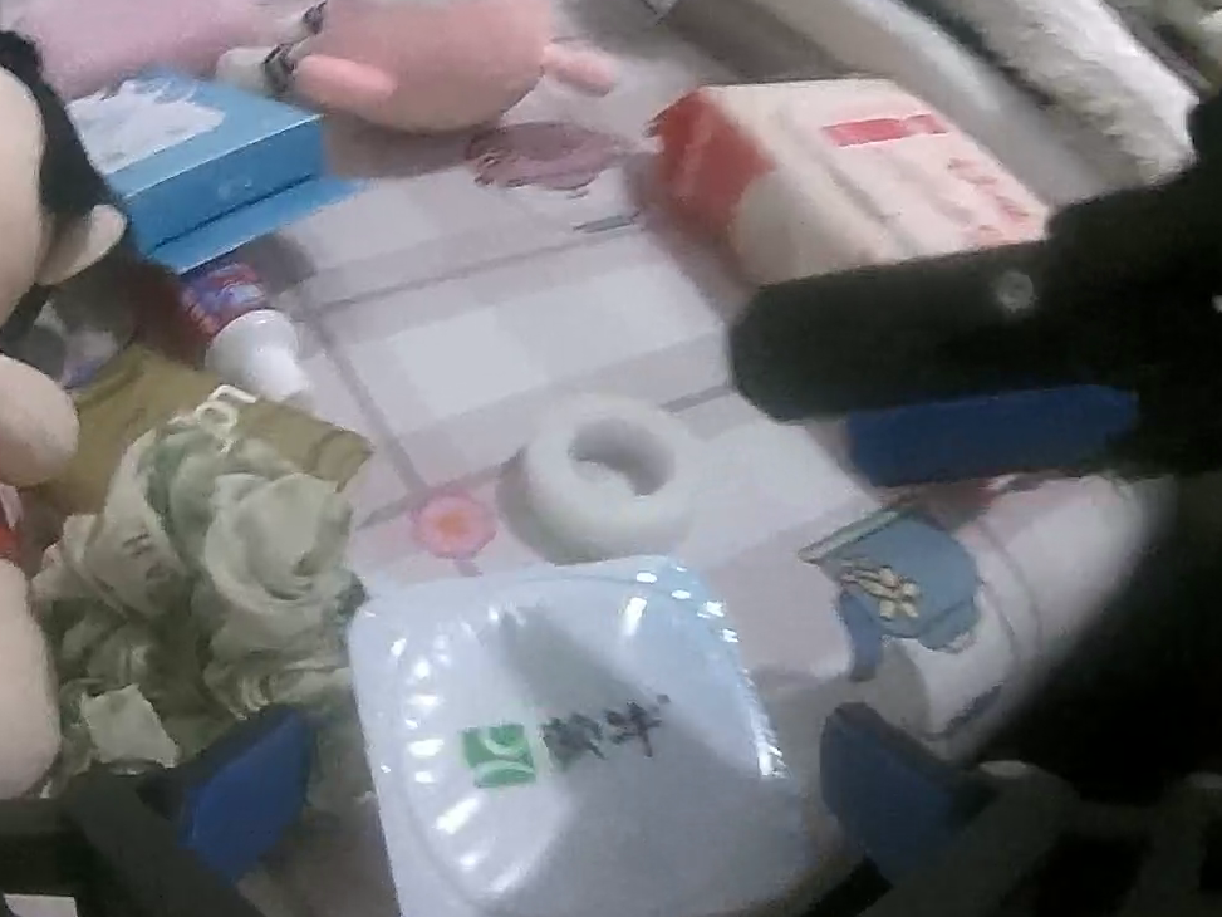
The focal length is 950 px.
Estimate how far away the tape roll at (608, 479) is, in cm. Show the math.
Real size: about 5.2 cm
Edges: (514, 477), (700, 477)
Size in the image = 700 - 514 = 186 px
Depth = focal length * real size / size in the image = 950 * 5.2 / 186 = 26.6 cm
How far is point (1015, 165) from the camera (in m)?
0.324
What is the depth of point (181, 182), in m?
0.247
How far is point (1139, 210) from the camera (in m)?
0.083
